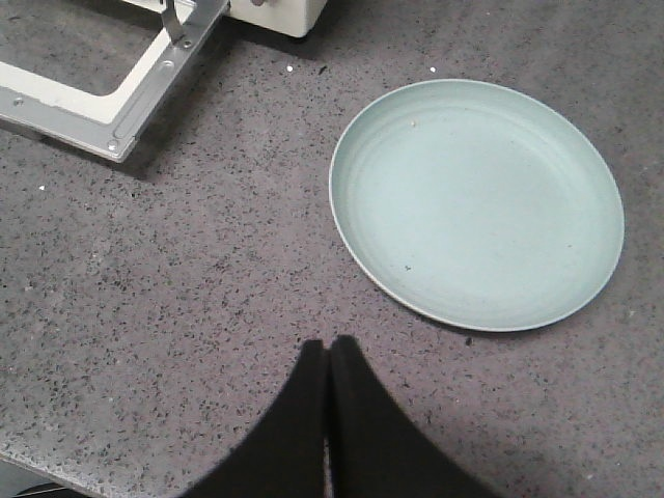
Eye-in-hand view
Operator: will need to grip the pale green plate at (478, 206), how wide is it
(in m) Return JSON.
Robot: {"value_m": 0.20}
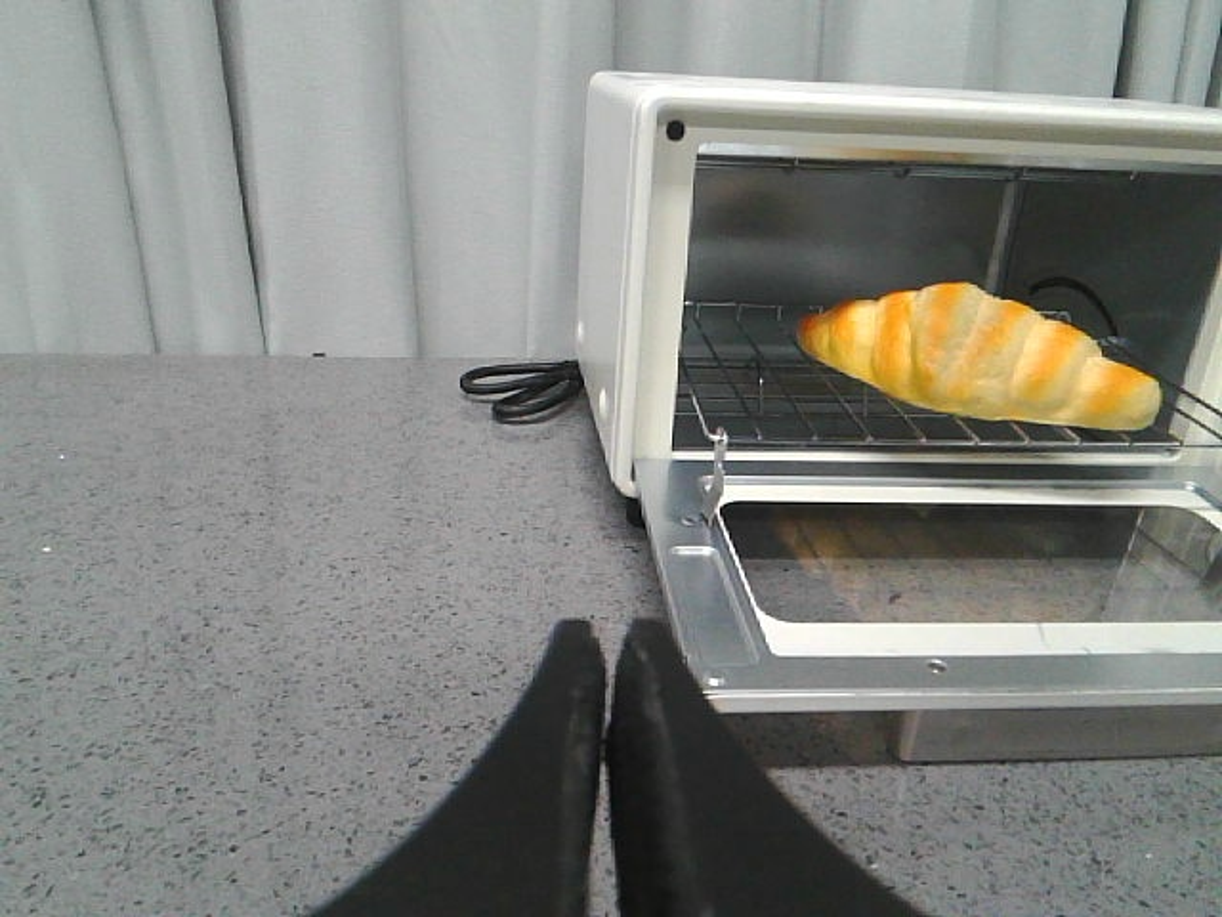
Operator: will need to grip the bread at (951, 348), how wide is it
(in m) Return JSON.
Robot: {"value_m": 0.05}
